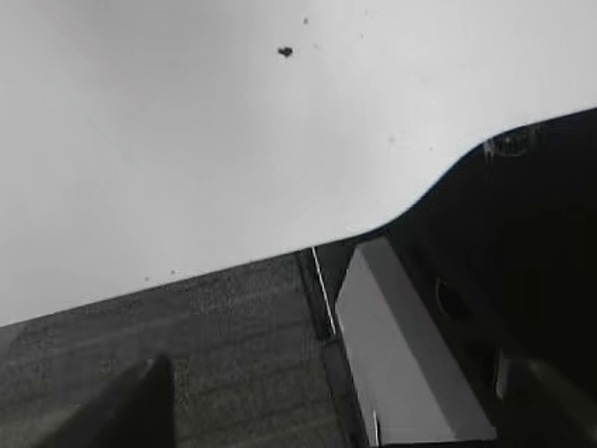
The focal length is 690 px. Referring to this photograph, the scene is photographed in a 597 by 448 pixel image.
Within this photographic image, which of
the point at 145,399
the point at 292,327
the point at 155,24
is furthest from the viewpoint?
the point at 292,327

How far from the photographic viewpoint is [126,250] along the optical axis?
255mm

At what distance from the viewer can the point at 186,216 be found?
252 millimetres

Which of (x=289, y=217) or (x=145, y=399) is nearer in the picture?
(x=145, y=399)

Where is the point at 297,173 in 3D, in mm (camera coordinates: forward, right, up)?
(249, 0, 18)

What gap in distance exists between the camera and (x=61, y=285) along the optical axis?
25.8cm

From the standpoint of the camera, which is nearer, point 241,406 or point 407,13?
point 407,13

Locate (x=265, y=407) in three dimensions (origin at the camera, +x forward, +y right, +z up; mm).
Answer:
(1286, -61, -340)

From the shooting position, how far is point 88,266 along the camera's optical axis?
10.09 inches

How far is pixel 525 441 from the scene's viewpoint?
4.13 inches

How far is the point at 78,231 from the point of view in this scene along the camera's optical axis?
0.252m

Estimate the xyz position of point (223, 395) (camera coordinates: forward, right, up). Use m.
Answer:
(1.278, -0.138, -0.314)

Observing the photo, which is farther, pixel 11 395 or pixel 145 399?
pixel 11 395

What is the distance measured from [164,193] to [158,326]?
3.374ft

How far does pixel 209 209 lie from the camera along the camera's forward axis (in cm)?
25.2

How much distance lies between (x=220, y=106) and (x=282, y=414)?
3.683 feet

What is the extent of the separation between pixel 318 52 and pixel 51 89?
9.1 centimetres

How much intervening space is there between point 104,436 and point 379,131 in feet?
0.573

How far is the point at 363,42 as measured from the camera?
0.774 ft

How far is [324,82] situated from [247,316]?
1.023 meters

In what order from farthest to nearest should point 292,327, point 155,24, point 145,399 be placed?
point 292,327 → point 155,24 → point 145,399

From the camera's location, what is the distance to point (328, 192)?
25.2cm

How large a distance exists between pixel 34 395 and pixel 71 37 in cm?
116.4
